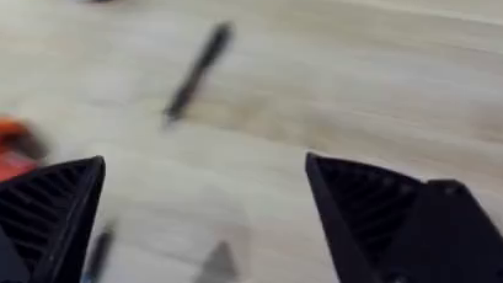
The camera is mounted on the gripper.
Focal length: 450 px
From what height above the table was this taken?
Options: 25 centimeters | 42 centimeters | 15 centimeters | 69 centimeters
42 centimeters
